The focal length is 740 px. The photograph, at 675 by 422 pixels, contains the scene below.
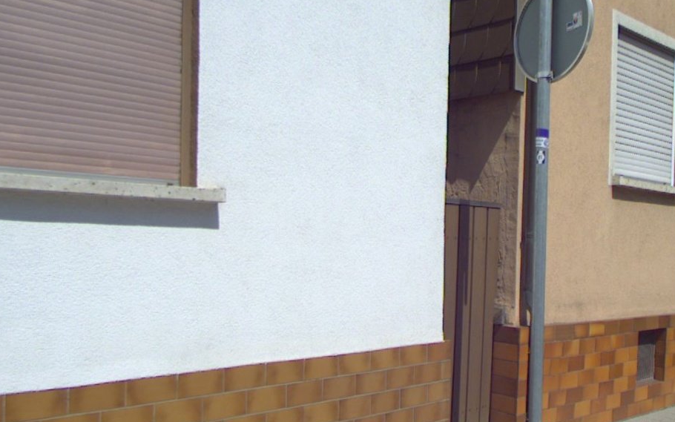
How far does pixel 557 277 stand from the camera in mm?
5542

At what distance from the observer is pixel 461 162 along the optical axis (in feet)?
18.6

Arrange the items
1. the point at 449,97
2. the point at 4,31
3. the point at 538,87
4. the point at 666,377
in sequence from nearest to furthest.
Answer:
the point at 4,31 < the point at 538,87 < the point at 449,97 < the point at 666,377

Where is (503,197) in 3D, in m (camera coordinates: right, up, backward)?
(1.23, 0.09, -5.38)

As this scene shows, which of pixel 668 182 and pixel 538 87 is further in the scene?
pixel 668 182

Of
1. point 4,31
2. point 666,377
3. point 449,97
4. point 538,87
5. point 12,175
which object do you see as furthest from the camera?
point 666,377

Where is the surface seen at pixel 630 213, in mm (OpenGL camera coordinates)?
(2551, -18, -6271)

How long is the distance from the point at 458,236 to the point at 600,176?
171cm

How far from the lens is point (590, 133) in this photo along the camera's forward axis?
5.83 meters

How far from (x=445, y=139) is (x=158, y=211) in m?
2.05

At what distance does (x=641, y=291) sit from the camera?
6.40 m

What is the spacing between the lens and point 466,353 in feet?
16.5

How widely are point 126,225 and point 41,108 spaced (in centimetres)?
57

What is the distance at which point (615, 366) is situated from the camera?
19.5 feet

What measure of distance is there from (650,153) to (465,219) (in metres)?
2.60

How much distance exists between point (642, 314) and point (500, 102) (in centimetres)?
234

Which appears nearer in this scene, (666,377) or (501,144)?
(501,144)

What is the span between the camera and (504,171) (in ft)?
17.7

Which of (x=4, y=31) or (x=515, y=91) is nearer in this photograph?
(x=4, y=31)

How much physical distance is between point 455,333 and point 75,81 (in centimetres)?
292

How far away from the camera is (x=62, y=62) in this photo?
316 centimetres

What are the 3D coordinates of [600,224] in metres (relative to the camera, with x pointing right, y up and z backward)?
(2.16, -0.11, -5.93)

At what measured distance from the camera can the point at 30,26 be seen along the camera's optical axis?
10.2 ft
